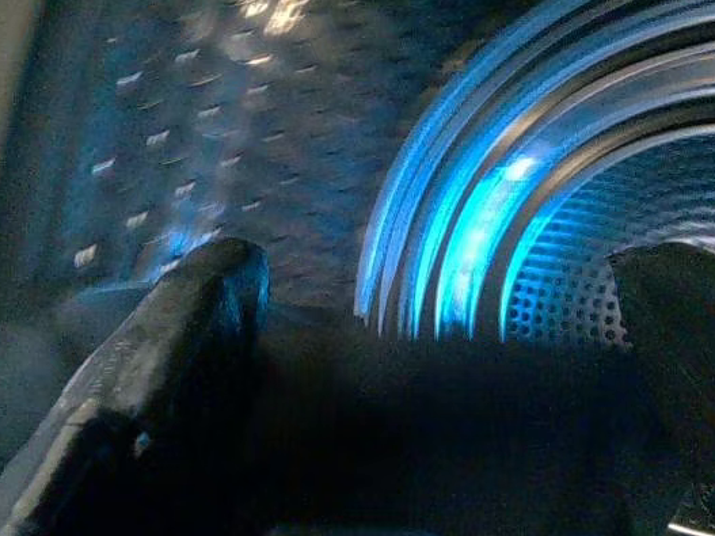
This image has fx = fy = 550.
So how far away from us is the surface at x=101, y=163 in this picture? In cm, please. about 33.8 cm
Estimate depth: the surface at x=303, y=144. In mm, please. about 471 mm
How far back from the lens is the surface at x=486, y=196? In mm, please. about 530 mm
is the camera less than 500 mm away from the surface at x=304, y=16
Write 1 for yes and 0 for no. 1
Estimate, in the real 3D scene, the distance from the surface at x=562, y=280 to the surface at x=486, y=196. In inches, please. about 4.3 in
